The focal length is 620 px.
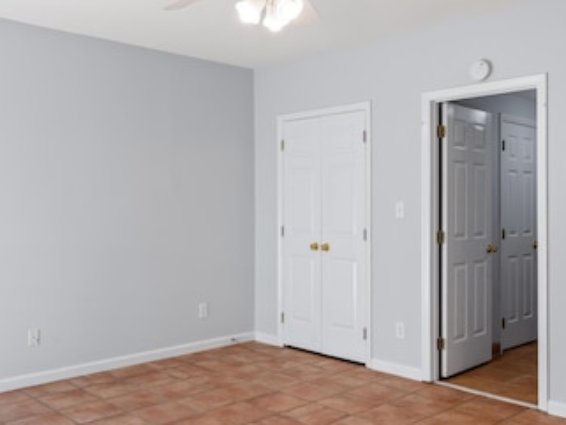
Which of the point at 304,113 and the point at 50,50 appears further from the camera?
the point at 304,113

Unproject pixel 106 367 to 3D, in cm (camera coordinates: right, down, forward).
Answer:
(-138, 121, 479)

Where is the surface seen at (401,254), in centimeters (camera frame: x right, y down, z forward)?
(89, 32, 475)

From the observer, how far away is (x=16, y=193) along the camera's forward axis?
429 cm

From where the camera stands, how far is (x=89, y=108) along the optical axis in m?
4.67

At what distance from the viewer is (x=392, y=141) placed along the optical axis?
479 centimetres

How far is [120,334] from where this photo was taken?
4882 millimetres

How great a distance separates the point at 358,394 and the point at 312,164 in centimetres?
202

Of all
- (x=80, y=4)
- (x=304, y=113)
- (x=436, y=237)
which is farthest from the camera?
(x=304, y=113)

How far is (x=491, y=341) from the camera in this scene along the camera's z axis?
17.1ft

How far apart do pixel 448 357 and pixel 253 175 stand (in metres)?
2.42

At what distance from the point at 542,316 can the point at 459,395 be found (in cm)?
81

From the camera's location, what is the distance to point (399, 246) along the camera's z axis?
4.76 m

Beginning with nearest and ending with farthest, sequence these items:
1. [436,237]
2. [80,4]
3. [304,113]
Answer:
1. [80,4]
2. [436,237]
3. [304,113]

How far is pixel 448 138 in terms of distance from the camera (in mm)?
4648

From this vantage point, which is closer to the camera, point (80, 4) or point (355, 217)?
point (80, 4)

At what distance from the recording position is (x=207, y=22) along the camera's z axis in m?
4.26

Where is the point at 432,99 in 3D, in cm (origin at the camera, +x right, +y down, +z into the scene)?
(108, -82, 454)

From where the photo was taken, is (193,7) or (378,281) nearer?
(193,7)

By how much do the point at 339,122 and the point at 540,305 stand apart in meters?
2.13

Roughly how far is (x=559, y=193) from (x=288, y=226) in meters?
2.42

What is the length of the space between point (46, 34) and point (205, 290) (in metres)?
2.48

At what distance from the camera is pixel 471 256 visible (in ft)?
16.1
